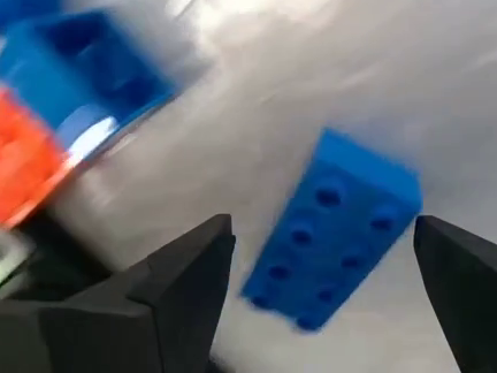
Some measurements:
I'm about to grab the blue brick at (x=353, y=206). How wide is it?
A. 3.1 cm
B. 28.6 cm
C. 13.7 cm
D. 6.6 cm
A.
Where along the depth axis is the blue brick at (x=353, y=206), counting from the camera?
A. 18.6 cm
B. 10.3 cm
B.
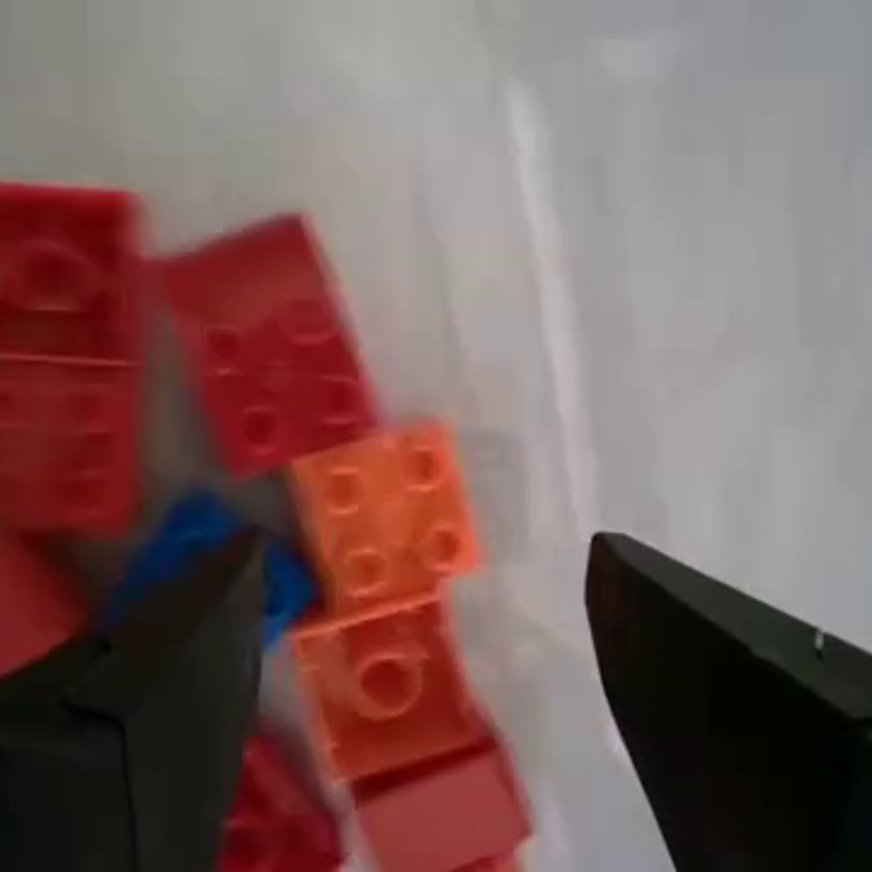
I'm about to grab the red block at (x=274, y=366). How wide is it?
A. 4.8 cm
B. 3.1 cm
B.
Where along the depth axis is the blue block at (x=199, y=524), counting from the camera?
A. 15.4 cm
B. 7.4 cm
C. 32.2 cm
A.
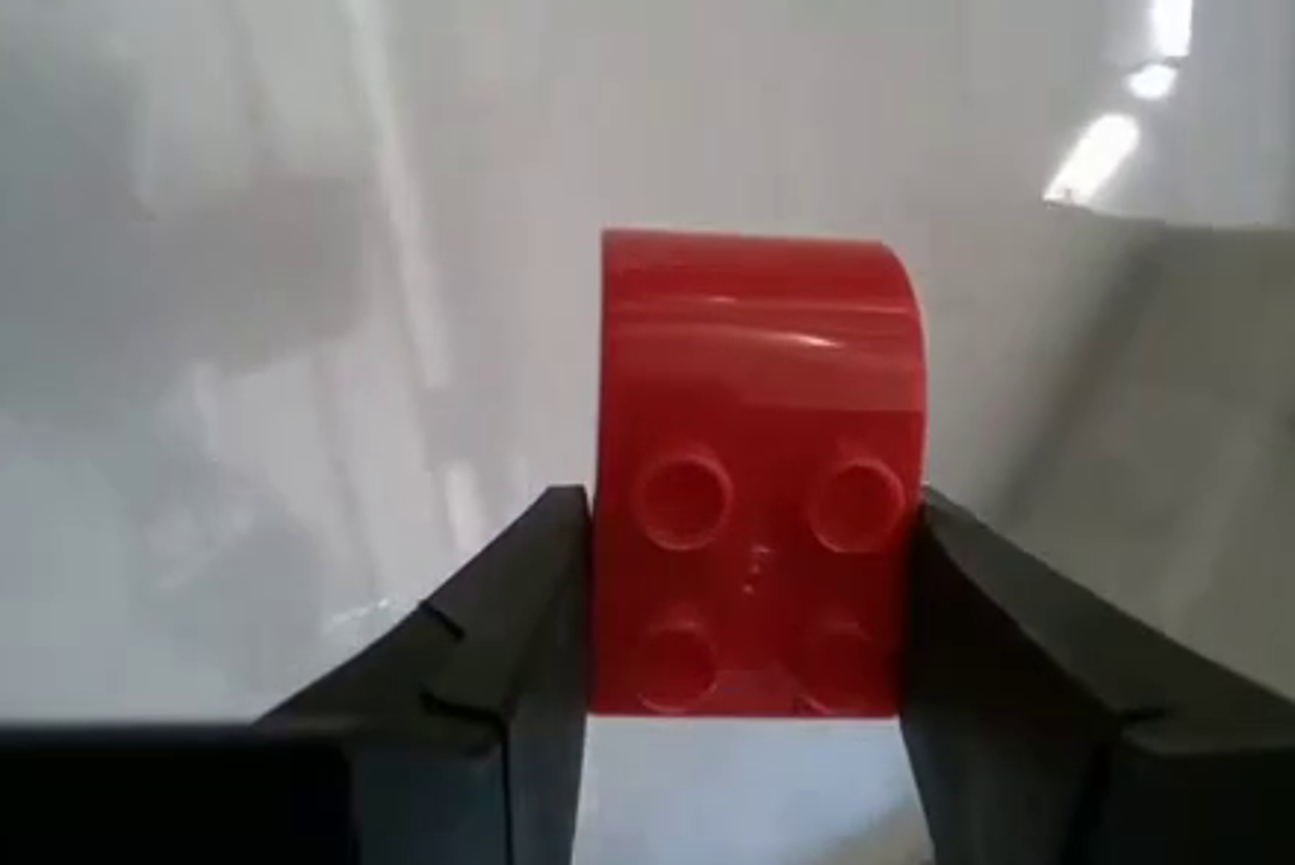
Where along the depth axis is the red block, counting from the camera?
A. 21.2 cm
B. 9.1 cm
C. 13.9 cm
B.
